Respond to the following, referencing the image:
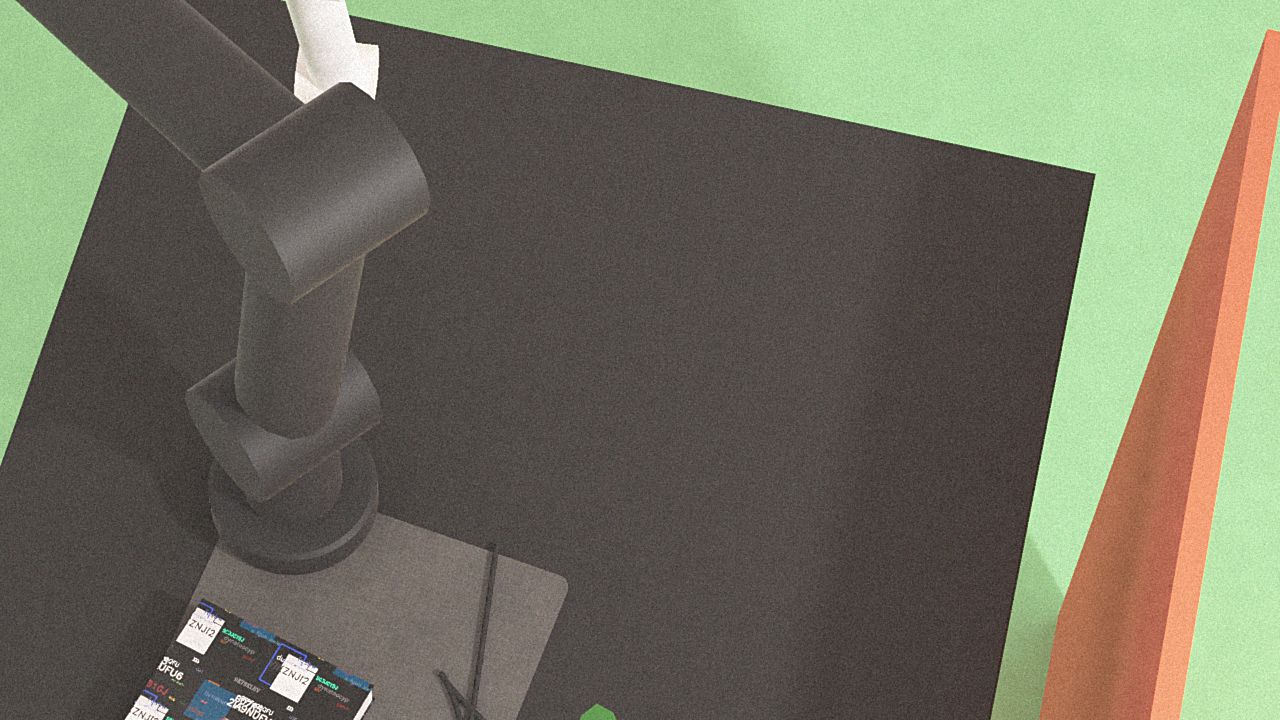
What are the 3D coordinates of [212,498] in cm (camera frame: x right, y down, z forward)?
(-33.4, 10.8, 270.8)

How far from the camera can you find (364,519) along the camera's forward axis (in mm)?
2706

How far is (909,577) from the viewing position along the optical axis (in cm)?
273.7

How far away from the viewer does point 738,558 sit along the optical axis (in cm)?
273.9

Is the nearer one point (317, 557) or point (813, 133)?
point (317, 557)

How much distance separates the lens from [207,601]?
2674mm

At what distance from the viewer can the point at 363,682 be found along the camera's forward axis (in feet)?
8.687

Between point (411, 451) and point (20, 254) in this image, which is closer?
point (411, 451)

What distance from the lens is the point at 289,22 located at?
9.710ft

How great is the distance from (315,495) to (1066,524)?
4.280ft

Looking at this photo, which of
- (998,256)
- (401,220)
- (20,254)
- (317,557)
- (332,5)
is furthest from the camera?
(20,254)

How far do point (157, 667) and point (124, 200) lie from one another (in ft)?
1.381

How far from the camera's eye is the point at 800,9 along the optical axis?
4.057 metres

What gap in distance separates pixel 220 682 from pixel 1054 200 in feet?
2.661

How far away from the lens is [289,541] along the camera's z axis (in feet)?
8.832

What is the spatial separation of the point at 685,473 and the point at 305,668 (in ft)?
1.142

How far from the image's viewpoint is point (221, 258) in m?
2.849

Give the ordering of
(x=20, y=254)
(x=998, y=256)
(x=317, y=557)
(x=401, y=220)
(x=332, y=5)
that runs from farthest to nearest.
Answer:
1. (x=20, y=254)
2. (x=998, y=256)
3. (x=317, y=557)
4. (x=332, y=5)
5. (x=401, y=220)

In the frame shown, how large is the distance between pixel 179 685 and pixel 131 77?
1.797 ft

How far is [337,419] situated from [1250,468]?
1517 mm

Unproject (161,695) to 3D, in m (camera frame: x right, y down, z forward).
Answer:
(-0.364, 0.255, 2.636)

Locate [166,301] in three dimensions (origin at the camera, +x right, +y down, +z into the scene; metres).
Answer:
(-0.386, -0.048, 2.828)
